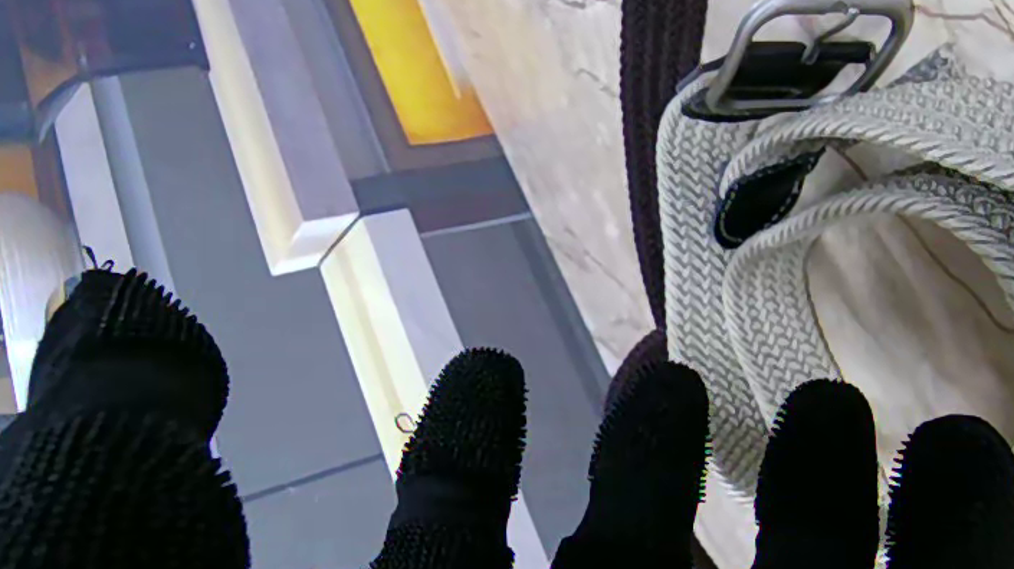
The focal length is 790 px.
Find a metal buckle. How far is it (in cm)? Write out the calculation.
Position in the image: (857, 2)
Endpoints: (723, 59), (908, 33)
Size in pixels = √((908 - 723)² + (59 - 33)²) = 187 px
True size ≈ 4.6 cm
Distance = focal length × true size / size in pixels = 790 × 4.6 / 187 = 19.4 cm
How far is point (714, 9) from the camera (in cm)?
26.3
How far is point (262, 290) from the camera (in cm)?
48.9
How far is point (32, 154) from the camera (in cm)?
49.4
